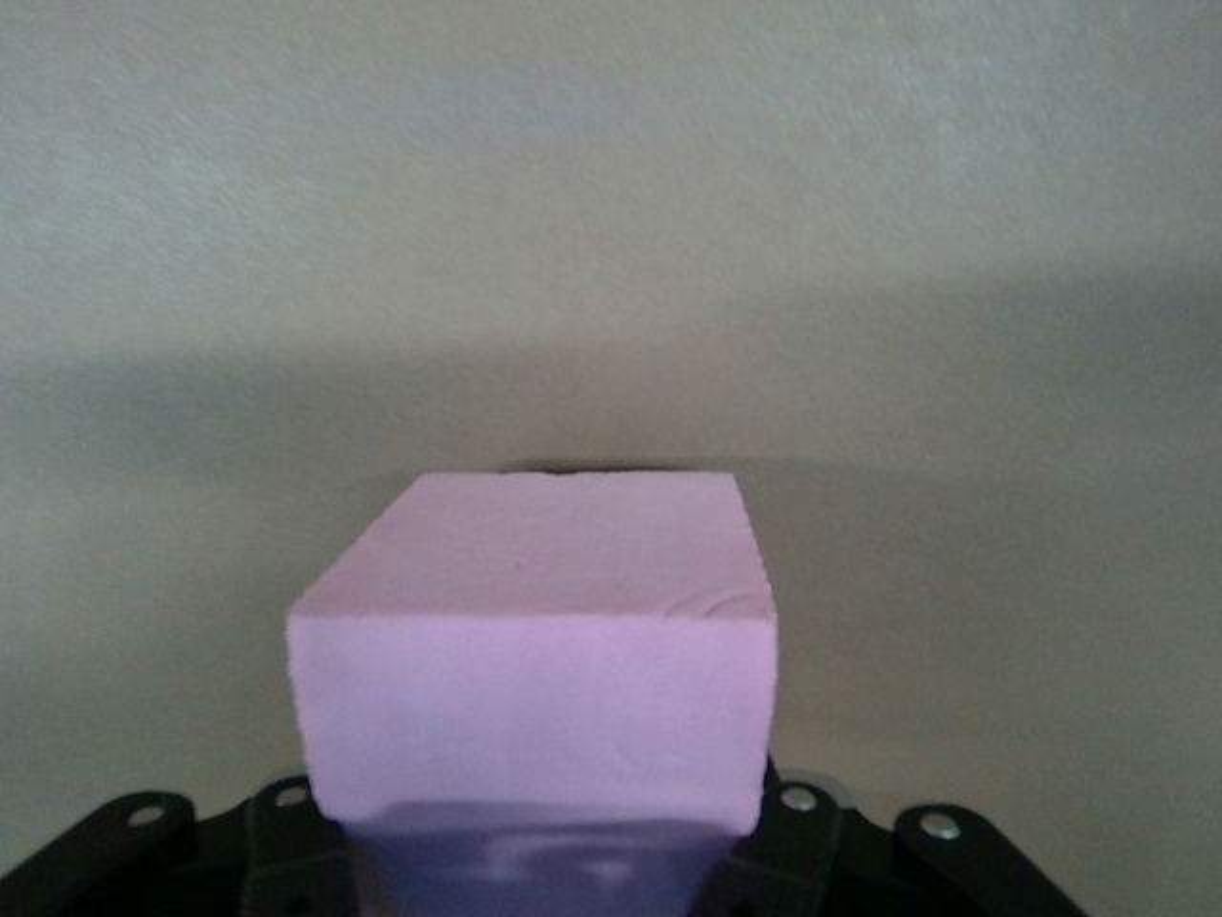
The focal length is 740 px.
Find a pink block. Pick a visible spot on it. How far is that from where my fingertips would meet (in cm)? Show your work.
Where the fingertips would meet: pixel (570, 746), depth: about 16.4 cm
Pink block: pixel (531, 663), depth: about 9.5 cm
Forward = object depth - fingertip depth = 9.5 - 16.4 = -6.9 cm
Right of the fingertips: about -0.1 cm
Down from the fingertips: about -3.7 cm
Straight-line distance = sqrt(forward^2 + right^2 + down^2) = sqrt((-6.9)^2 + (-0.1)^2 + (-3.7)^2) = 7.8 cm
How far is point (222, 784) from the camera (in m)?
0.193
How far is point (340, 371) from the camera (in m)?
0.161
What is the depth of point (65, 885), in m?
0.091
